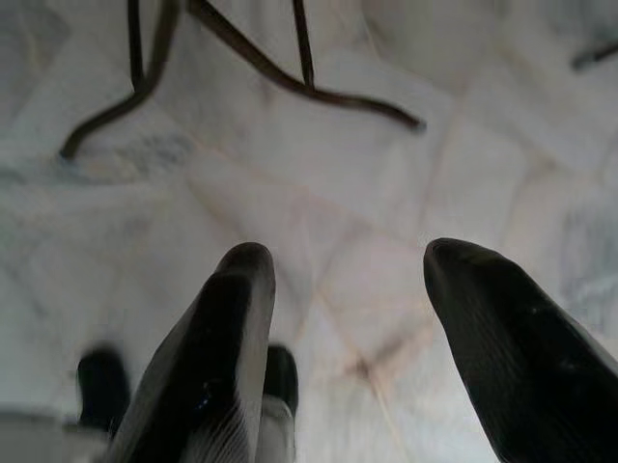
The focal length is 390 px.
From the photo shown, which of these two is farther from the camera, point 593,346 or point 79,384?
point 79,384

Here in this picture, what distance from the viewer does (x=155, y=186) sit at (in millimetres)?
700

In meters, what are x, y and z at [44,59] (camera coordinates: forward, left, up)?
(0.837, 0.567, 0.368)

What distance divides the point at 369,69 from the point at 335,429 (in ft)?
2.24

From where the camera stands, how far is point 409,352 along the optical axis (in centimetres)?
65.3

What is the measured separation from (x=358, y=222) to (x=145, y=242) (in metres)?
0.38

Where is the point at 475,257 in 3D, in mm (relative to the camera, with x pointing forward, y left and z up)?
(82, -36, -6)

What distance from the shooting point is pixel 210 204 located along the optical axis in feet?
2.28

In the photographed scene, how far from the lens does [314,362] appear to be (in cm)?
65.1

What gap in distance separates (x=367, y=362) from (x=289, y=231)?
258 mm

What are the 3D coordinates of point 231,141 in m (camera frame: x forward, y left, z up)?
(0.717, 0.141, 0.162)

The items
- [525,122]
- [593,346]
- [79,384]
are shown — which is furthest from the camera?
[525,122]

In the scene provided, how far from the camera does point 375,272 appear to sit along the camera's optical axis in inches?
26.60

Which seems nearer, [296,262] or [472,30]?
[296,262]

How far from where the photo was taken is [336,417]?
2.088ft

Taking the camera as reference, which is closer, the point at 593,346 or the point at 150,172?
the point at 593,346

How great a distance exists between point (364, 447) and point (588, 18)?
1006 millimetres

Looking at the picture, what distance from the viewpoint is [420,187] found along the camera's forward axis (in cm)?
70.6

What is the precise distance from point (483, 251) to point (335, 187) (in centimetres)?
62.1

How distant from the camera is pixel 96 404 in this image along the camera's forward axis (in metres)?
0.61

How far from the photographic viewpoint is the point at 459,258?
0.278 ft

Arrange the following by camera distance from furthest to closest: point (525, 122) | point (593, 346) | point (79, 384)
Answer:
point (525, 122), point (79, 384), point (593, 346)

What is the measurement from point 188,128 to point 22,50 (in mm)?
465
